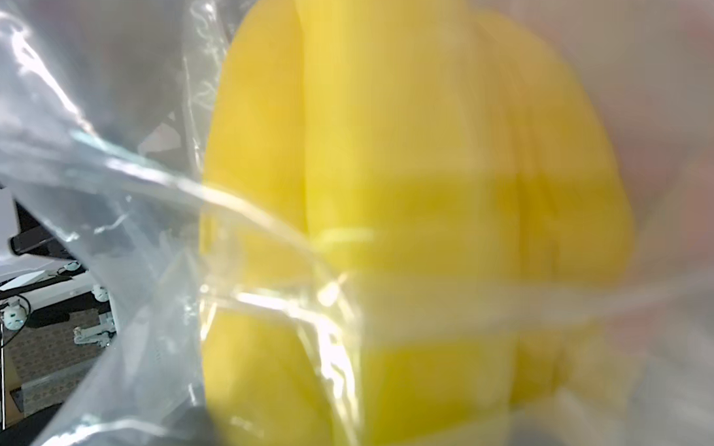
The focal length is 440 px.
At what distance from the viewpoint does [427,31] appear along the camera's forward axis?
0.227ft

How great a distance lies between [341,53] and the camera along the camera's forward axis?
2.71 inches

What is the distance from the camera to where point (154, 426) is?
8.2 centimetres

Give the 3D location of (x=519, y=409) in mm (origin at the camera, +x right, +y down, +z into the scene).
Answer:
(28, 30, 79)

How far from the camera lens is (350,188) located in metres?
0.069

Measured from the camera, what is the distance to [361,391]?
71mm

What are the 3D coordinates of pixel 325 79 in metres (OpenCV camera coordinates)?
(-0.005, -0.022, 0.070)

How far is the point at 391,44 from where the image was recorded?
0.224 ft

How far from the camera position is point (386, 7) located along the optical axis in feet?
0.224

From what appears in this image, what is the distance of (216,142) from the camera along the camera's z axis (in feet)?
0.257

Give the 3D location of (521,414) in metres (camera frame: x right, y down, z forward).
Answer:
(0.029, 0.031, 0.079)

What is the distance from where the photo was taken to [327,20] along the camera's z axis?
7.0cm
